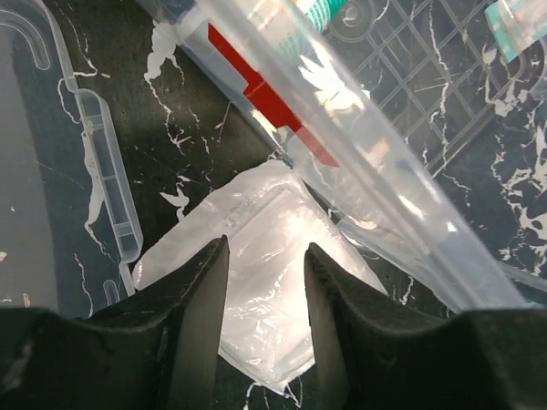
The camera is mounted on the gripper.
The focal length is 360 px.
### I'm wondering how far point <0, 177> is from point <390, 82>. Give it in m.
0.191

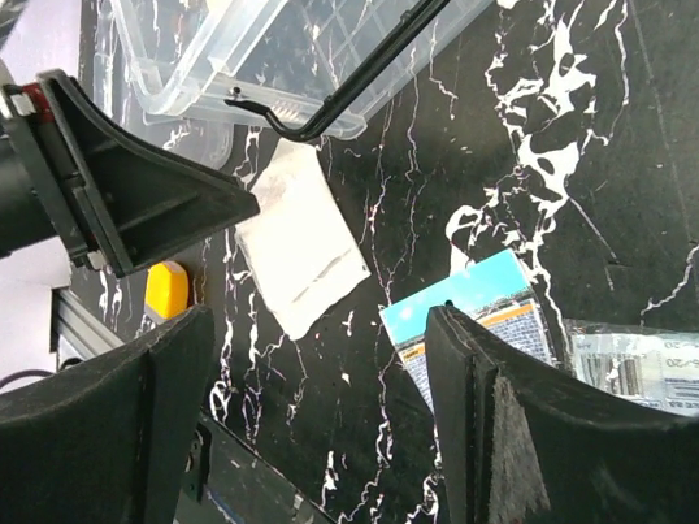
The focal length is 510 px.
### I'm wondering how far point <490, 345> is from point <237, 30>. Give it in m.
0.141

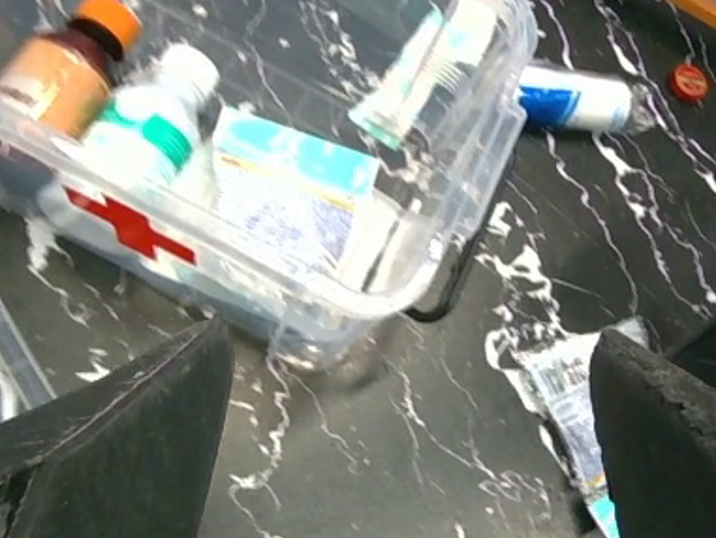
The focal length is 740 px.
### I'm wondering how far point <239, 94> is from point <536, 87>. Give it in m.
0.166

